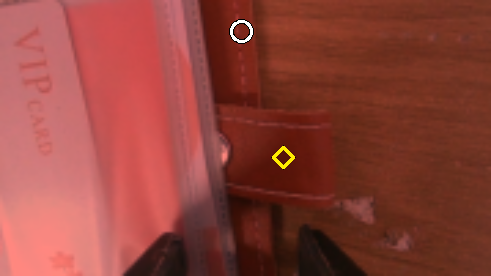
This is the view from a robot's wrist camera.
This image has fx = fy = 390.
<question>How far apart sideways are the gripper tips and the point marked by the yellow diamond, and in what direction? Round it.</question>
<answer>Right 1 centimeter.</answer>
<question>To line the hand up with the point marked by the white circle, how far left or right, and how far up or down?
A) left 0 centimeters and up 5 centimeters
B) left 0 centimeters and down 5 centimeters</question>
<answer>A)</answer>
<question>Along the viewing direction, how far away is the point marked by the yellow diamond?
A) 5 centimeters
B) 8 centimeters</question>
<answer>B)</answer>
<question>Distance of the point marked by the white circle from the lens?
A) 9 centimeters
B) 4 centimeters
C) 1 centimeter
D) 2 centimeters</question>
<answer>A)</answer>
